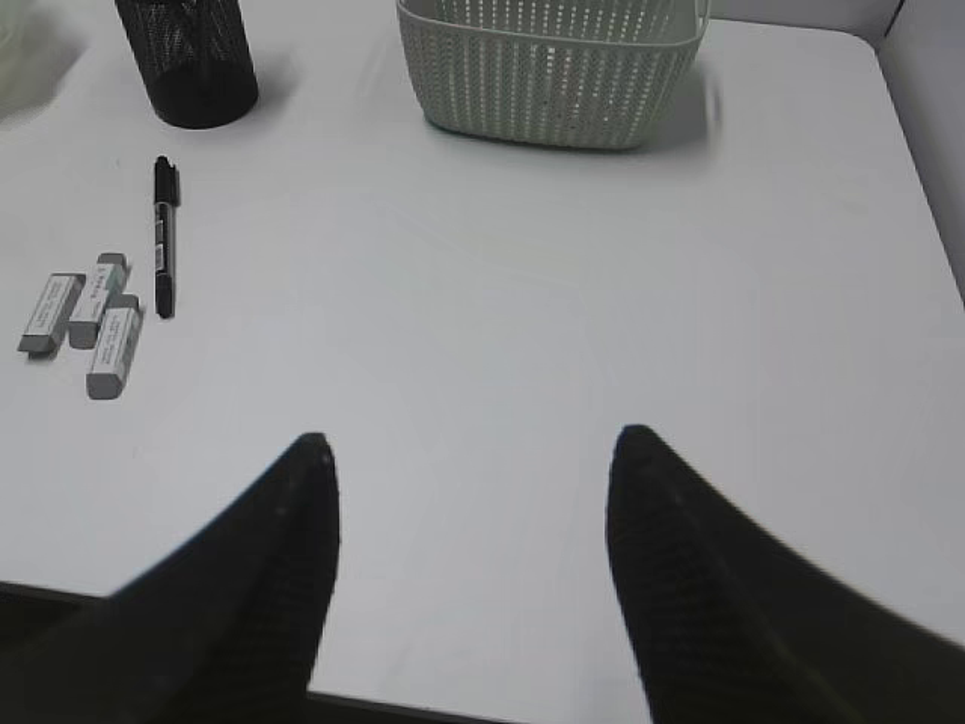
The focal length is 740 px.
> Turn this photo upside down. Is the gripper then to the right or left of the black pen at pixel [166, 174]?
left
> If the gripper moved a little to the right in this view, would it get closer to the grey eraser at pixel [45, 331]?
no
